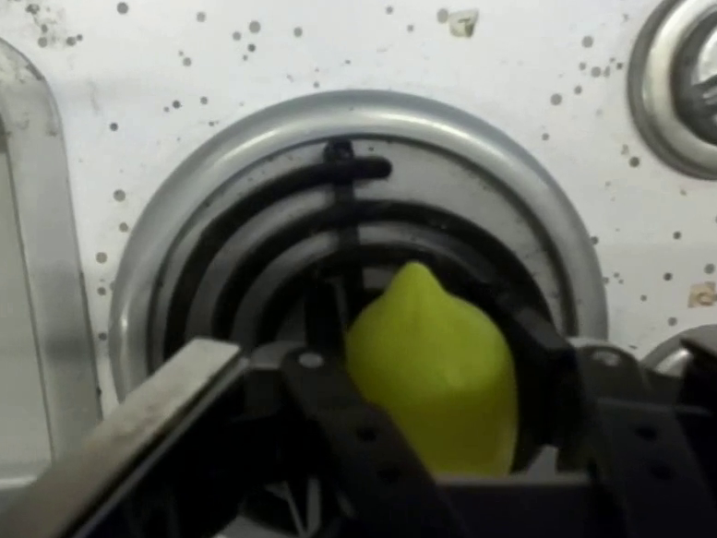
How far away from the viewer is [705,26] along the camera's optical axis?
0.168m

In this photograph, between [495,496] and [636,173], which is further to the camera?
[636,173]

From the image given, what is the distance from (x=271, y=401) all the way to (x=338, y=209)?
5.6cm

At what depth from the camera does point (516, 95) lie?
16.8cm

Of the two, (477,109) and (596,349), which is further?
(477,109)

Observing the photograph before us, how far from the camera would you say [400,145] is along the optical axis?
6.41 inches

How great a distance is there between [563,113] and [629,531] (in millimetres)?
114

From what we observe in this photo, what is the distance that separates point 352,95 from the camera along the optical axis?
0.535 feet

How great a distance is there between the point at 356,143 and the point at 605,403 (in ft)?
0.273

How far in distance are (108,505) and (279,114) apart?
0.334 feet

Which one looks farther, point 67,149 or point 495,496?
point 67,149

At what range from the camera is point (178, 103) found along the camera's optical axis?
6.35 inches

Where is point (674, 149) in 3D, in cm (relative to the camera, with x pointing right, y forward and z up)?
(7.7, 17.3, 2.9)

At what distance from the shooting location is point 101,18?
155 millimetres

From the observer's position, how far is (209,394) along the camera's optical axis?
111 mm

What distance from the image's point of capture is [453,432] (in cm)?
13.9

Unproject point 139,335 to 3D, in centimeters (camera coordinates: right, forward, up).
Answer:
(-5.3, 16.2, -1.6)
